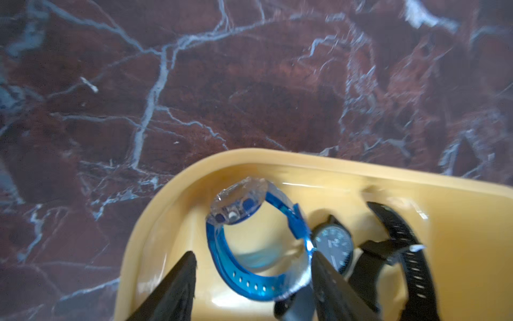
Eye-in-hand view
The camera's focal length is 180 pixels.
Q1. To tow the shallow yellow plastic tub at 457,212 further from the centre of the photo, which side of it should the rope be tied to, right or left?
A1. Right.

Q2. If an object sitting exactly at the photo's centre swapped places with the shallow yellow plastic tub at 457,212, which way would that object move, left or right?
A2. Right.

